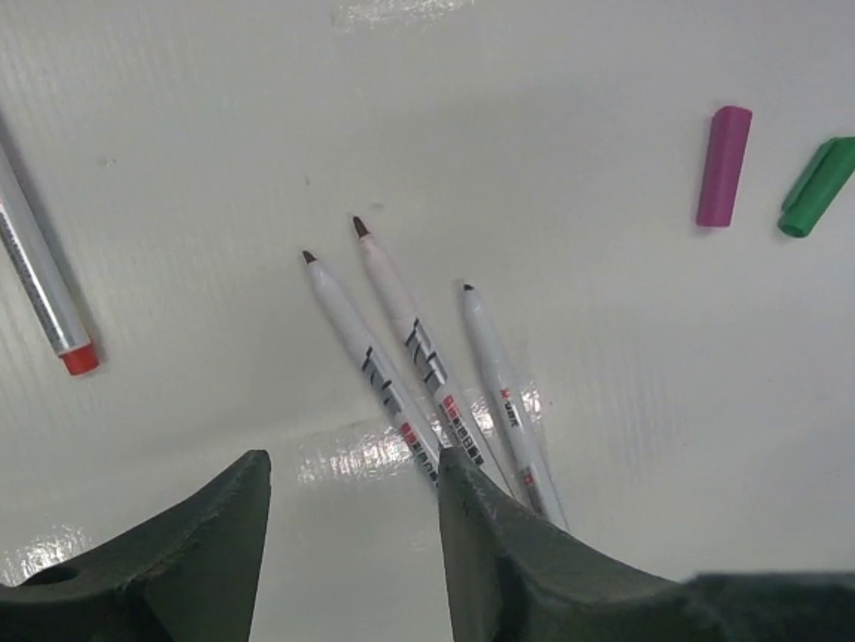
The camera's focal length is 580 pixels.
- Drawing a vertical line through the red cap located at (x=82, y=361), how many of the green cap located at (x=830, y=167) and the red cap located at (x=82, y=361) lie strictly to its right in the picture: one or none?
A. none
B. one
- B
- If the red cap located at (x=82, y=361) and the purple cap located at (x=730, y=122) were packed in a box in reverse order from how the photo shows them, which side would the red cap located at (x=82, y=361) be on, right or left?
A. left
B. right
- B
